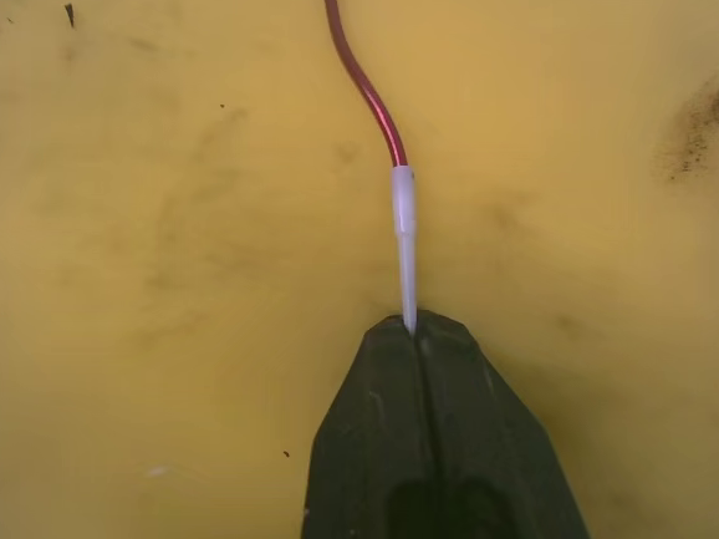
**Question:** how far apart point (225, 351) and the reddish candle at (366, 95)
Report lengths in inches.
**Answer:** 2.6 inches

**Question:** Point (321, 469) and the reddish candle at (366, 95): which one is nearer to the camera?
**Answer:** Point (321, 469)

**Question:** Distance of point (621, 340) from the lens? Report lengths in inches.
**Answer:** 3.6 inches

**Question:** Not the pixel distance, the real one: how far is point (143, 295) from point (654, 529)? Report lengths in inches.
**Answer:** 4.4 inches

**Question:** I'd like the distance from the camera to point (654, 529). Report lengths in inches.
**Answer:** 3.2 inches

